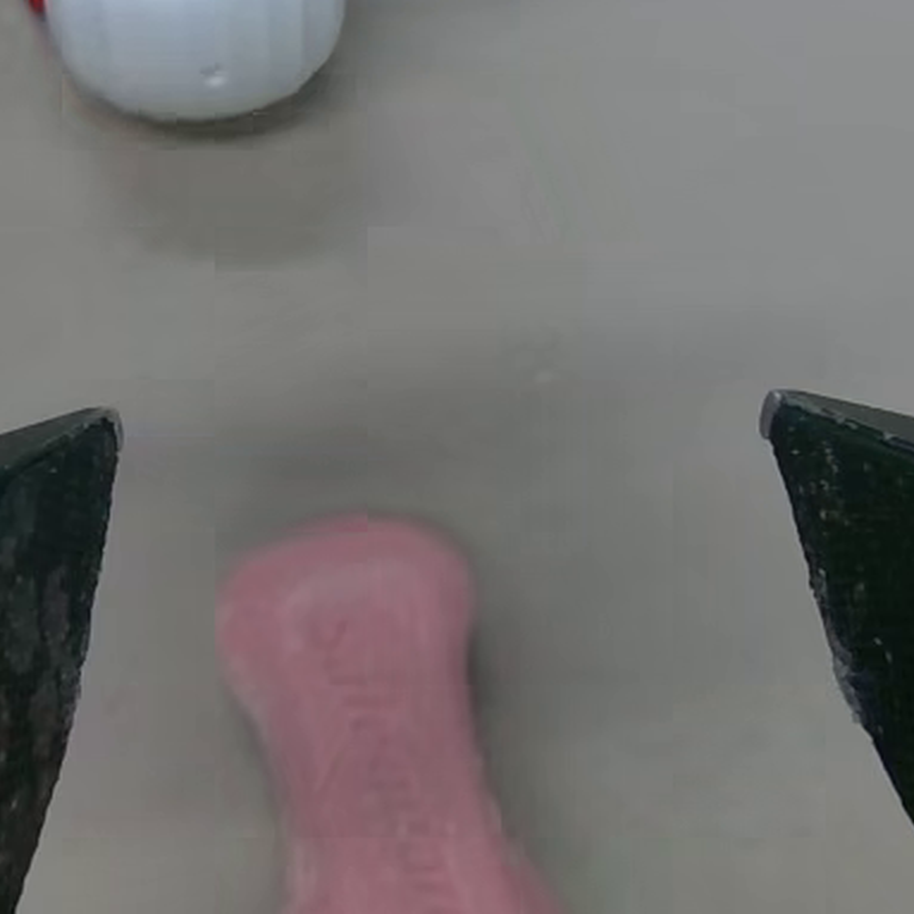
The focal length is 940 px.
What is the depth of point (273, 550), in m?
0.164
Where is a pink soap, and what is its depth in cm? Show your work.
Pixel: (344, 621)
Endpoints: (270, 760), (469, 709)
Span in pixels = sqrt((469 - 270)^2 + (760 - 709)^2) = 205 px
Real span: about 3.2 cm
Distance from the camera = focal length * real span / span in pixels = 940 * 3.2 / 205 = 14.7 cm
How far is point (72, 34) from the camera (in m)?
0.197
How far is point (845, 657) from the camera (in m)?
0.085
